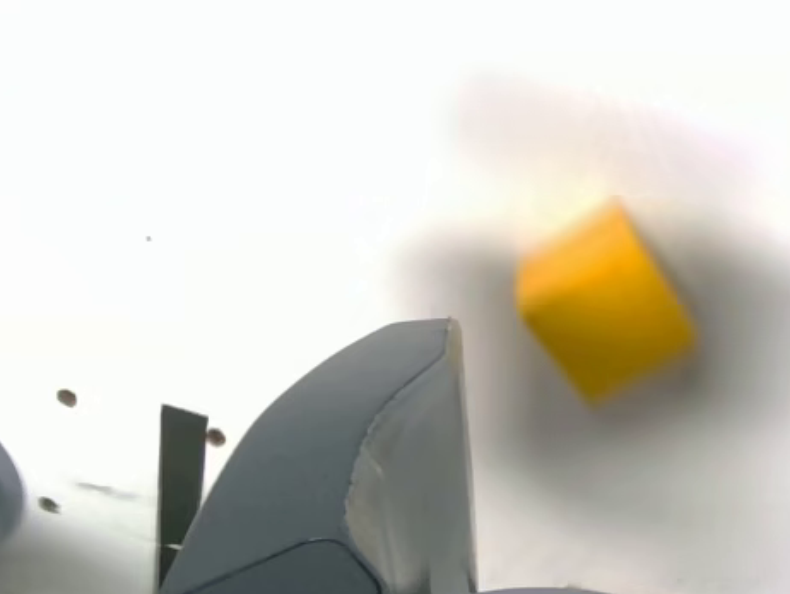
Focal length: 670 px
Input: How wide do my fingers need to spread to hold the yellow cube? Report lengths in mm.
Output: 41 mm
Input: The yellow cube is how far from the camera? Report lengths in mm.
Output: 195 mm
